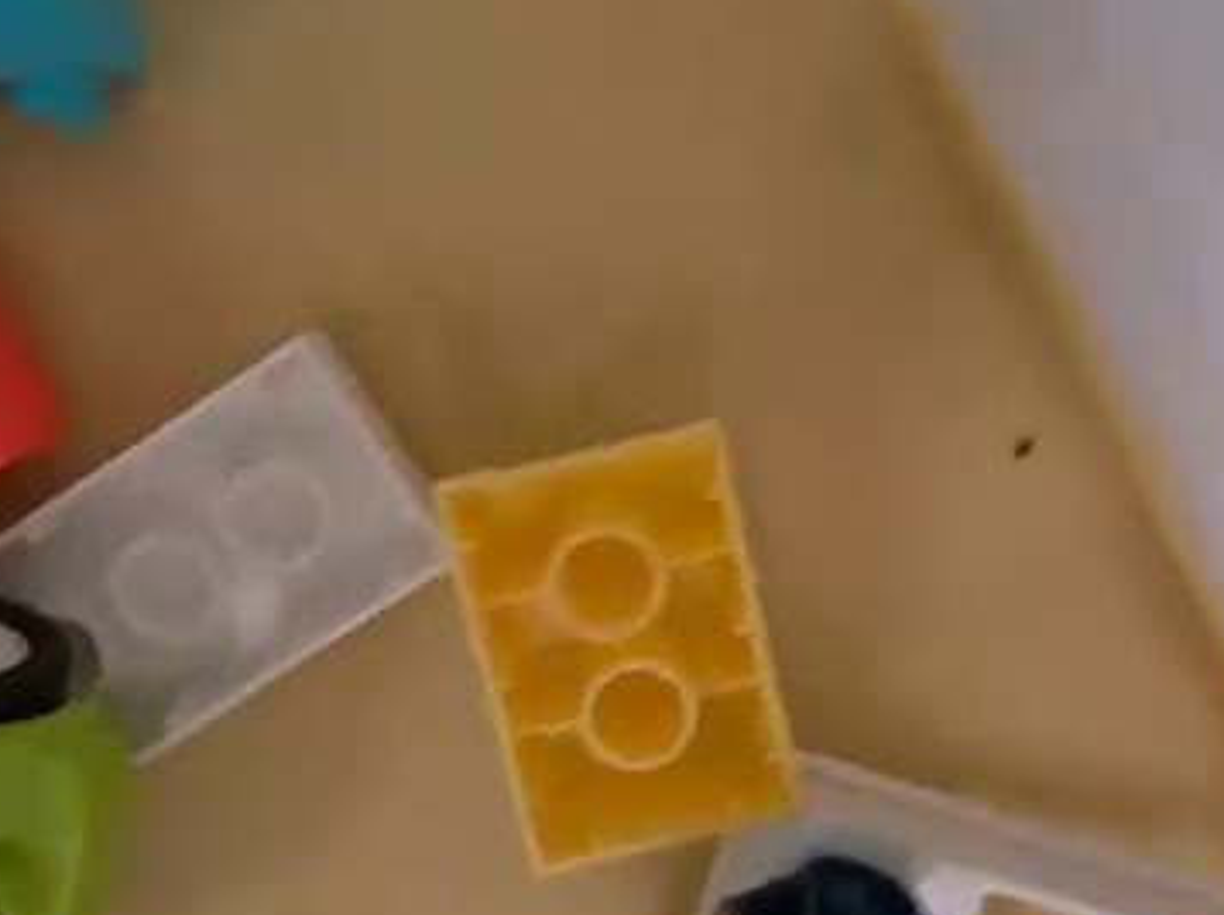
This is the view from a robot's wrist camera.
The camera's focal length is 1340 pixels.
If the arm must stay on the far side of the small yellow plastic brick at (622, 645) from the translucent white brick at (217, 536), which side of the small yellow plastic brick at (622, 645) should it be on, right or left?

right

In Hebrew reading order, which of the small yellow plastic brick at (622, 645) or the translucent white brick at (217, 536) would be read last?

the translucent white brick

